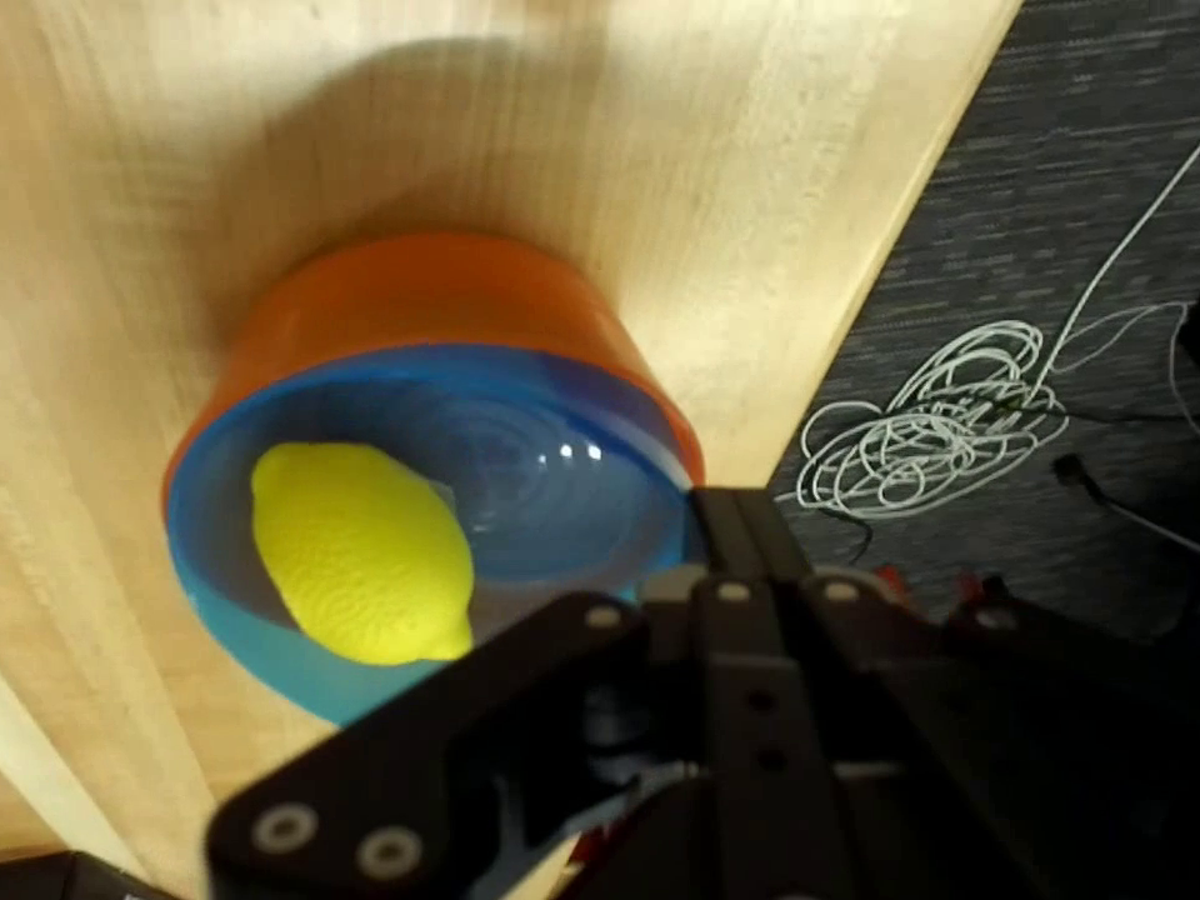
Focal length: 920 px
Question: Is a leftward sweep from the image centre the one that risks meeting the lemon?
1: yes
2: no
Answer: 1

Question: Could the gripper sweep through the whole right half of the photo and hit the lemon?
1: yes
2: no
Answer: 2

